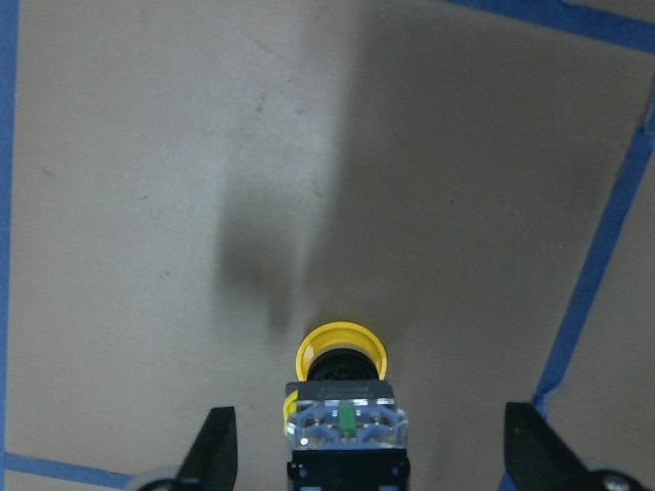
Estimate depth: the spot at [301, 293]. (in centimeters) 20.1 cm from the camera.
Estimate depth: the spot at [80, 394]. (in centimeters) 21.3 cm from the camera.
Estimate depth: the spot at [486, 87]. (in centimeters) 17.9 cm from the camera.
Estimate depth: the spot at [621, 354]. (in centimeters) 21.2 cm from the camera.
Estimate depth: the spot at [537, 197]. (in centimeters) 19.1 cm from the camera.
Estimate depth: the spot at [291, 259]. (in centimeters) 19.7 cm from the camera.
